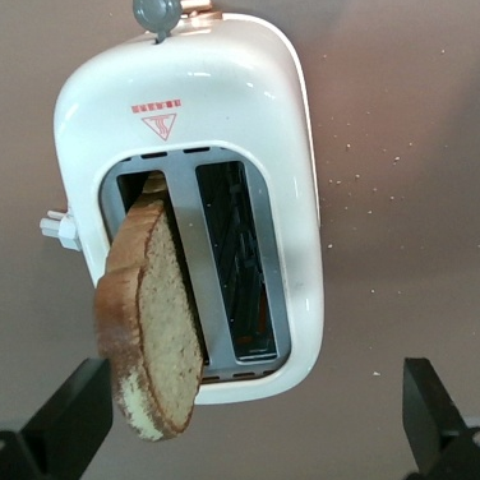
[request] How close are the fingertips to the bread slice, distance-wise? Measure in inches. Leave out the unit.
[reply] 3.0
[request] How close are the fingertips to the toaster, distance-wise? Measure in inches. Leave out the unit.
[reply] 5.0
